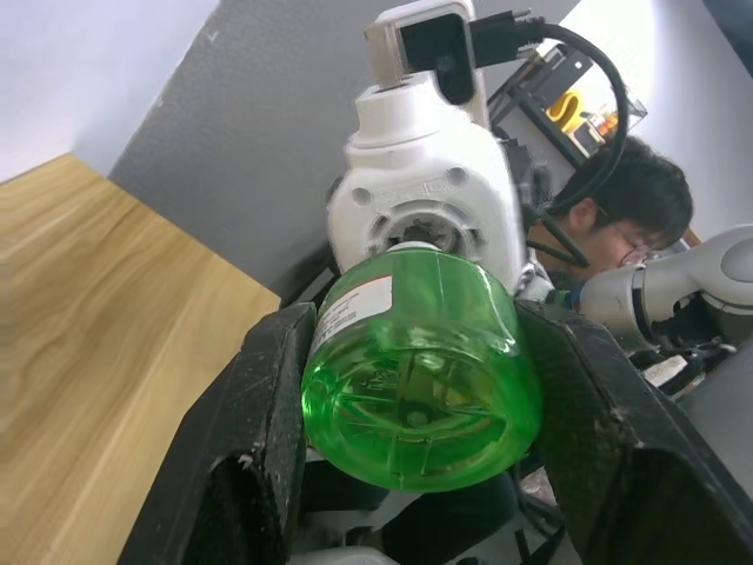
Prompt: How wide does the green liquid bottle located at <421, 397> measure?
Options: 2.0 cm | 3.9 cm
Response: 3.9 cm

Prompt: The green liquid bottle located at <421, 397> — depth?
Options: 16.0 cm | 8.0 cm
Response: 8.0 cm

